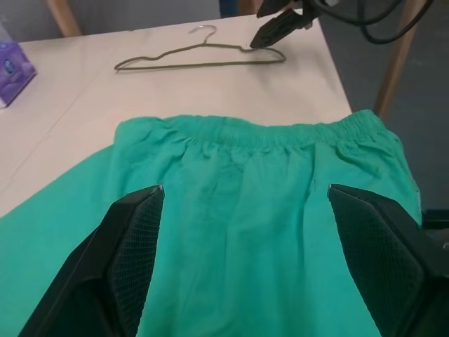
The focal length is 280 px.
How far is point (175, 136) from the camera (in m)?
0.282
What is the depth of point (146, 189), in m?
0.097
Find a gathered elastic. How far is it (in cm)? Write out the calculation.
Location: (360, 126)
Edge pixels: (181, 133), (384, 126)
Size in pixels = √((384 − 181)² + (133 − 126)²) = 203 px
Physical size ≈ 19.4 cm
Distance = focal length × physical size / size in pixels = 280 × 19.4 / 203 = 26.8 cm
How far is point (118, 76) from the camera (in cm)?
45.4
